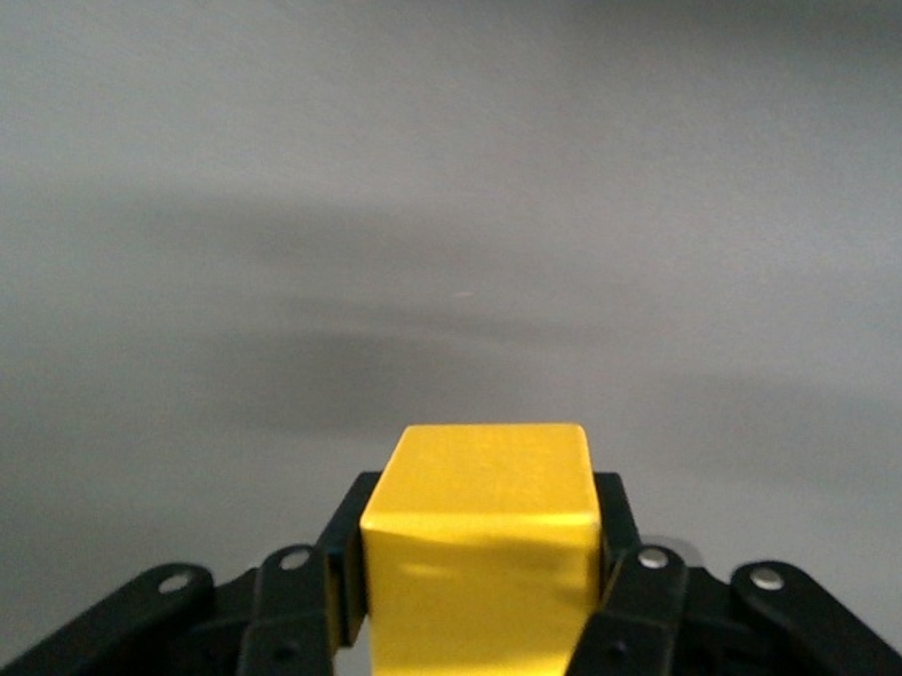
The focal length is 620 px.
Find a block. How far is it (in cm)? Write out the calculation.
Position in the image: (483, 540)
Edge pixels: (364, 549), (599, 549)
Apparent span = 599 - 364 = 235 px
True span ~ 4.7 cm
Distance from the camera = focal length * true span / apparent span = 620 * 4.7 / 235 = 12.4 cm
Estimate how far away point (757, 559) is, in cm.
35.3
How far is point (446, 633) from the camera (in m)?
0.126
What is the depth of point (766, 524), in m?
0.348
